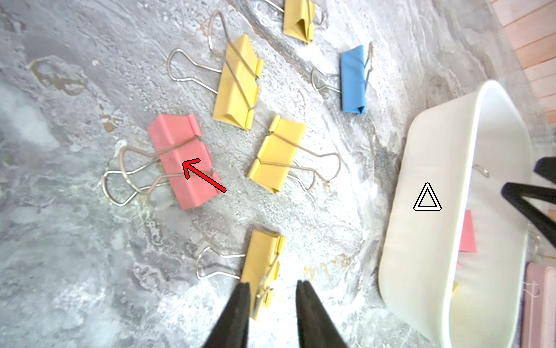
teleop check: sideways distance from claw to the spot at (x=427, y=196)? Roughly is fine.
right 142 mm
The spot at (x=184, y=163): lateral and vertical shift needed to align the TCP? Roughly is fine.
left 50 mm, up 45 mm
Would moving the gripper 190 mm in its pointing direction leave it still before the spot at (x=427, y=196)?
no
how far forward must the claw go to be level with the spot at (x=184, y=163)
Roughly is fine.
~39 mm
